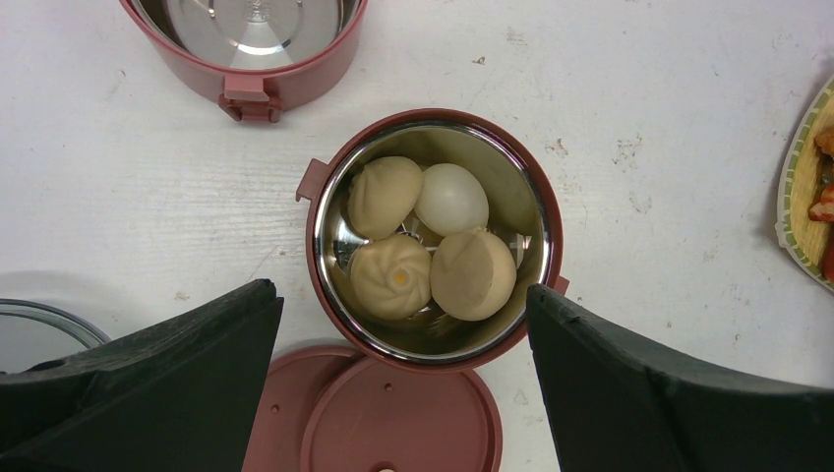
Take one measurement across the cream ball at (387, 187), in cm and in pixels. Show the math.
True size ≈ 5.7 cm
Opposite edges: (354, 229), (410, 159)
Size in pixels = sqrt((410 - 354)^2 + (229 - 159)^2) = 90 px
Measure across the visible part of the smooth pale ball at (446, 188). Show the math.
True size ≈ 4.6 cm
Opposite edges: (441, 164), (457, 231)
Size in pixels = sqrt((457 - 441)^2 + (231 - 164)^2) = 69 px
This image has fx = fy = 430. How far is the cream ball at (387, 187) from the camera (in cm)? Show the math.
Depth = focal length * true size / size in pixels = 430 * 5.7 / 90 = 27.2 cm
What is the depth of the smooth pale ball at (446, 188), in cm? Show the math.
Depth = focal length * true size / size in pixels = 430 * 4.6 / 69 = 28.7 cm
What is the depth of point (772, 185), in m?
0.408
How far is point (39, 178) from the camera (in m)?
0.268
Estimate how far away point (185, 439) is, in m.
0.090
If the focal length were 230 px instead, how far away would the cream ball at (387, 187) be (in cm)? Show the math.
Depth = focal length * true size / size in pixels = 230 * 5.7 / 90 = 14.6 cm
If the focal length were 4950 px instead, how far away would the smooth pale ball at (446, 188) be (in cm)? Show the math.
Depth = focal length * true size / size in pixels = 4950 * 4.6 / 69 = 330.0 cm
